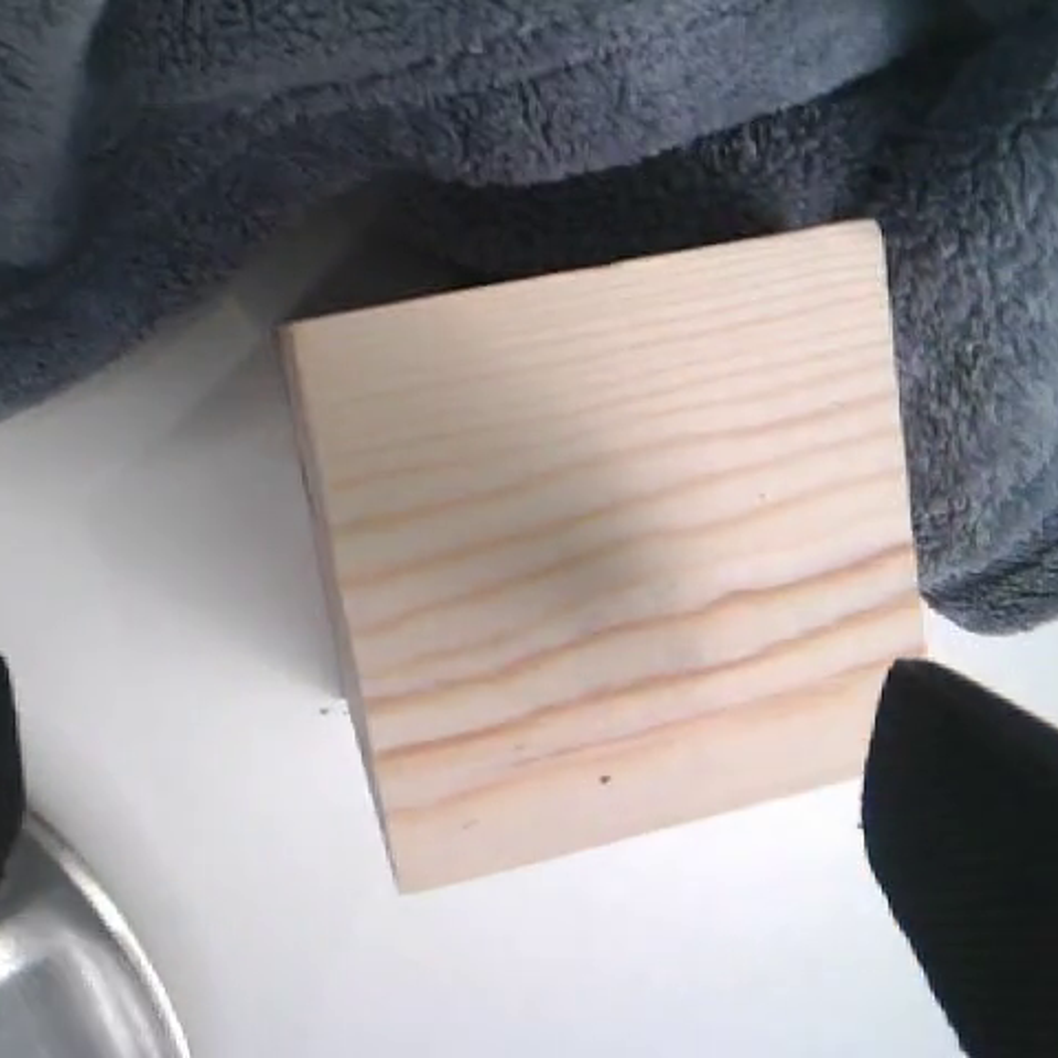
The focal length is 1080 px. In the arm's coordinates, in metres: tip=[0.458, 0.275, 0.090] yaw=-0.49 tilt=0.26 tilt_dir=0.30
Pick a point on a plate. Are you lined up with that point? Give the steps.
Plate: at (100, 970)
Where the gripper would land: (414, 722)
Offset right in the picture ≈ -0.047 m
Offset up in the picture ≈ -0.077 m
Picture right, in the arm's axes = (cos(yaw), sin(yaw)) = (cos(-0.49), sin(-0.49)) = (0.882, -0.471)
Picture up, in the arm's axes = (-sin(yaw), cos(yaw)) = (0.471, 0.882)
Move = offset right × picture right + offset up × picture up = -0.047 × (0.882, -0.471) + (-0.077) × (0.471, 0.882) = (-0.078, -0.046) m
Goal = tip + move = (0.458, 0.275) + (-0.078, -0.046) = (0.380, 0.229) m
Distance to move = √((-0.078)² + (-0.046)²) = 0.091 m
Lined up (within 0.02 m)? 0.091 ≥ 0.02, so no
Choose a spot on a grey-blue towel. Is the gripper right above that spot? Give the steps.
Grey-blue towel: at (173, 199)
Where the gripper would land: (414, 722)
Offset right in the picture ≈ -0.031 m
Offset up in the picture ≈ 0.069 m
Picture right, in the arm's axes = (cos(yaw), sin(yaw)) = (cos(-0.49), sin(-0.49)) = (0.882, -0.471)
Picture up, in the arm's axes = (-sin(yaw), cos(yaw)) = (0.471, 0.882)
Move = offset right × picture right + offset up × picture up = -0.031 × (0.882, -0.471) + 0.069 × (0.471, 0.882) = (0.005, 0.075) m
Goal = tip + move = (0.458, 0.275) + (0.005, 0.075) = (0.463, 0.350) m
Distance to move = √(0.005² + 0.075²) = 0.075 m
Lined up (within 0.02 m)? 0.075 ≥ 0.02, so no
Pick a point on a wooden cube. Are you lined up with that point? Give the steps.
Wooden cube: at (611, 554)
Where the gripper would land: (414, 722)
Offset right in the picture ≈ 0.026 m
Offset up in the picture ≈ 0.022 m
Picture right, in the arm's axes = (cos(yaw), sin(yaw)) = (cos(-0.49), sin(-0.49)) = (0.882, -0.471)
Picture up, in the arm's axes = (-sin(yaw), cos(yaw)) = (0.471, 0.882)
Move = offset right × picture right + offset up × picture up = 0.026 × (0.882, -0.471) + 0.022 × (0.471, 0.882) = (0.033, 0.007) m
Goal = tip + move = (0.458, 0.275) + (0.033, 0.007) = (0.491, 0.282) m
Distance to move = √(0.033² + 0.007²) = 0.034 m
Lined up (within 0.02 m)? 0.034 ≥ 0.02, so no
